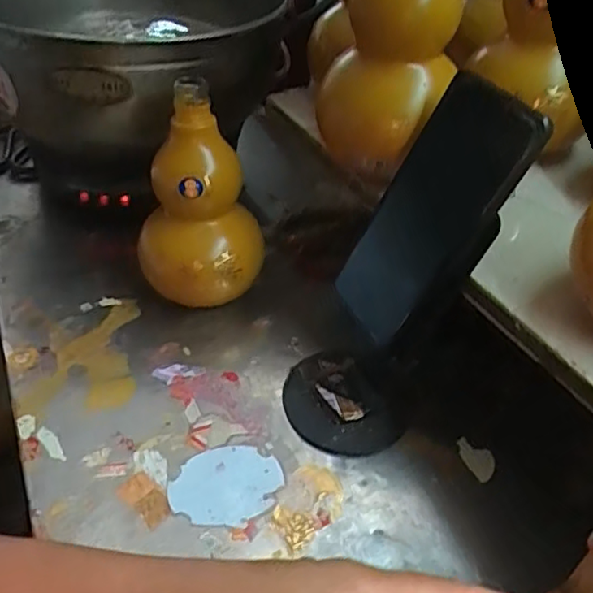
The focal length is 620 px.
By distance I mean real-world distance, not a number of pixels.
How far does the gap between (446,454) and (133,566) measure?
24.3 cm

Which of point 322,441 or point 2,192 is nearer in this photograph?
point 322,441

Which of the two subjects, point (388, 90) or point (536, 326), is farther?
point (388, 90)

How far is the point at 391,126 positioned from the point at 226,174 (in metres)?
0.127

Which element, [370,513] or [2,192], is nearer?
[370,513]

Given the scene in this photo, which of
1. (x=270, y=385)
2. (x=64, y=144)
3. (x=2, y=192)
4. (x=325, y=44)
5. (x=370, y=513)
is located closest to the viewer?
(x=370, y=513)

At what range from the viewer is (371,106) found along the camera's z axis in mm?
400

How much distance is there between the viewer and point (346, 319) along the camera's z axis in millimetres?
417

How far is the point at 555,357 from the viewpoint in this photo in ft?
1.025

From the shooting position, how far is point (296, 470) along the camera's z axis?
1.295 ft

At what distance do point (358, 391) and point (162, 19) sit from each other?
1.320 ft

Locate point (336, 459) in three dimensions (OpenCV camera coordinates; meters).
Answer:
(0.026, 0.106, 0.402)

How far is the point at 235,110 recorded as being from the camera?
56.2 centimetres

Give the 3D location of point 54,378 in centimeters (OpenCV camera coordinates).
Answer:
(-17.2, 5.8, 44.0)

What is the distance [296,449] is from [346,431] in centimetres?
3.6

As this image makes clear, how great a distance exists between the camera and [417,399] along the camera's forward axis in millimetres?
435

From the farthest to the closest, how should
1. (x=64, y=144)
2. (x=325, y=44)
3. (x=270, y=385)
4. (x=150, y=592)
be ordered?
(x=64, y=144) → (x=325, y=44) → (x=270, y=385) → (x=150, y=592)

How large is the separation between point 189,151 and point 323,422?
0.215m

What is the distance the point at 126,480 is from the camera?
1.245 feet

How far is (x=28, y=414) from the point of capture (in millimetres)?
410

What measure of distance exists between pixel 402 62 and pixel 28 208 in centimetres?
38.5

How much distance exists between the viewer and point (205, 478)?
38.7 centimetres

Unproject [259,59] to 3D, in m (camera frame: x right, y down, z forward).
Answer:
(-0.033, -0.209, 0.543)
